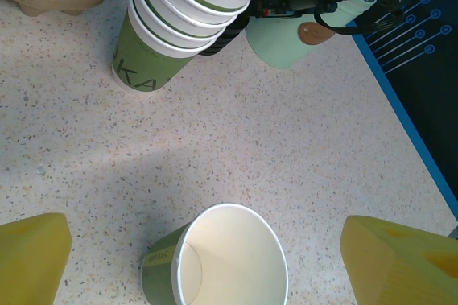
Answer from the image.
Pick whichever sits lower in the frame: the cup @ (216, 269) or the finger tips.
In the frame, the cup @ (216, 269) appears lower than the finger tips.
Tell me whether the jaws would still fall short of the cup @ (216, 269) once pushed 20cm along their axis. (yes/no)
No
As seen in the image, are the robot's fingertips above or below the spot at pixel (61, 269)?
The robot's fingertips appear above the spot at pixel (61, 269) in the image.
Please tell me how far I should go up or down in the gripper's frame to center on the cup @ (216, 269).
You'd move 18.6cm down.
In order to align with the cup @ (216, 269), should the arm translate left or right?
I'd say right.
